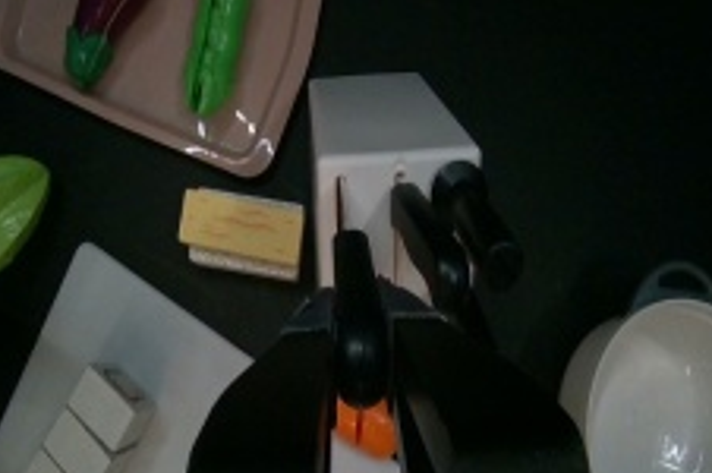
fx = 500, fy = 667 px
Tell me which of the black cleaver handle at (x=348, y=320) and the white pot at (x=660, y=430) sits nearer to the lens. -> Of the black cleaver handle at (x=348, y=320) and the white pot at (x=660, y=430), the shallower in depth is the black cleaver handle.
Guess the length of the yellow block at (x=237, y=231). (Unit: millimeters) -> Lengthwise, the yellow block at (x=237, y=231) comes in at around 76 mm.
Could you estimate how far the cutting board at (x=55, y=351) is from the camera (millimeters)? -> The cutting board at (x=55, y=351) appears at a camera distance of 335 mm.
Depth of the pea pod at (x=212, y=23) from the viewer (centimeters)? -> The z-distance from the camera to the pea pod at (x=212, y=23) is 32.8 cm.
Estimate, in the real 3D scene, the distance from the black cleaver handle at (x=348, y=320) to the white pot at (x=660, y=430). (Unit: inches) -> A string stretched from the black cleaver handle at (x=348, y=320) to the white pot at (x=660, y=430) would measure 12.1 in.
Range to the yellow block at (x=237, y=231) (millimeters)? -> From where the picture was taken, the yellow block at (x=237, y=231) is about 313 mm away.
